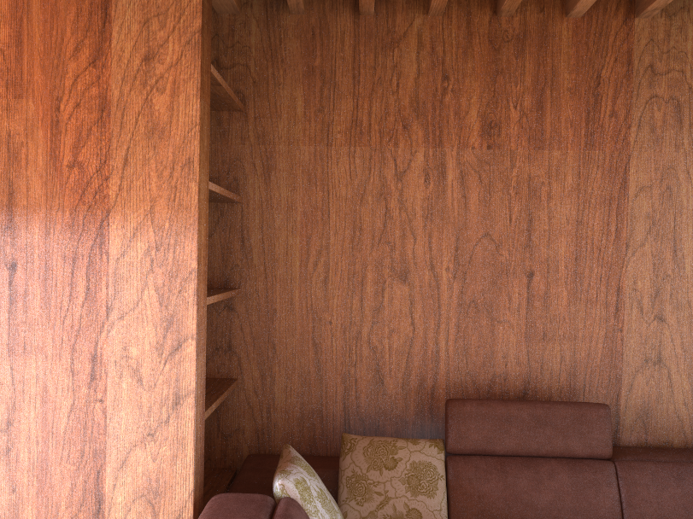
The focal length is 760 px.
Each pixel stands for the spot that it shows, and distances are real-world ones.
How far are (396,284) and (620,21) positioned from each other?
1.40 meters

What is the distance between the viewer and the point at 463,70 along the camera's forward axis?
312cm

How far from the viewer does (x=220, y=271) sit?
3.15 m

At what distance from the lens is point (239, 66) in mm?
3141

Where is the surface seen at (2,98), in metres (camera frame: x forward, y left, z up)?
(2.31, 1.05, 0.49)

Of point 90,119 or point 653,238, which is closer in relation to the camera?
point 90,119

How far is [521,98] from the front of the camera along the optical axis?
3123 mm

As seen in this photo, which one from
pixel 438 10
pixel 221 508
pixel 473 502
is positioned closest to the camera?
pixel 221 508

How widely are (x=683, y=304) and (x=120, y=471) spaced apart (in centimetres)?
227

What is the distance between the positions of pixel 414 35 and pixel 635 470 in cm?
191

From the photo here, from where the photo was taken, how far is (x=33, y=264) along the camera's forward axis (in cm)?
231

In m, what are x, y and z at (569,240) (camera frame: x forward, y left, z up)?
(3.12, -0.91, 0.08)

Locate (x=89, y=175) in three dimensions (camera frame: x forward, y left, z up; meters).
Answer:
(2.31, 0.79, 0.26)

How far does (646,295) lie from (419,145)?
1.11 metres

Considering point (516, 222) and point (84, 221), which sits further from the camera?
point (516, 222)

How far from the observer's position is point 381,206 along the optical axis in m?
3.13

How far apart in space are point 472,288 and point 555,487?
84 centimetres

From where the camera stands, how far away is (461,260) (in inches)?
123

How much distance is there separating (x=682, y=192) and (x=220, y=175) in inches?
74.4

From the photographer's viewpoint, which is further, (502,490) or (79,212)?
(502,490)

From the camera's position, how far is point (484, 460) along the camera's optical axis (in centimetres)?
286

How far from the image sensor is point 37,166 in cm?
231

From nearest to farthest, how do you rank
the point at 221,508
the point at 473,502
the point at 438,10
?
the point at 221,508 → the point at 473,502 → the point at 438,10
